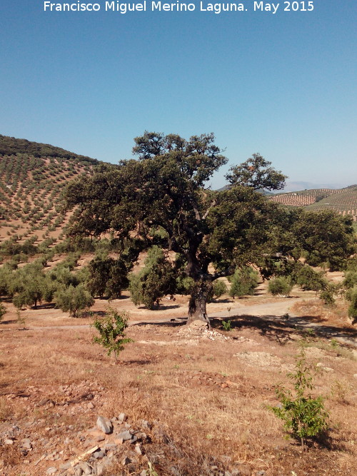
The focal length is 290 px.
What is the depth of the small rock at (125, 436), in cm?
628.1
